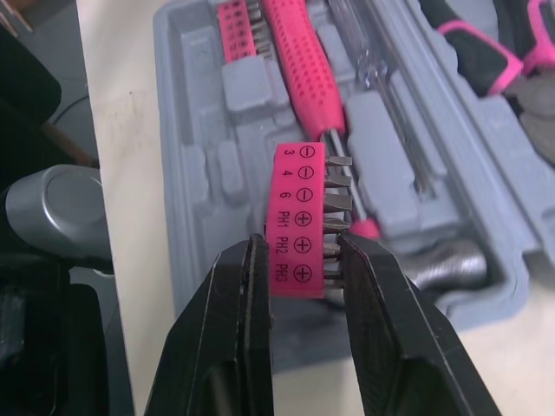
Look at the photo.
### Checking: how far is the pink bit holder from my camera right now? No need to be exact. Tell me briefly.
Roughly 0.10 metres.

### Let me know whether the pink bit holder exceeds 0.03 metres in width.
no

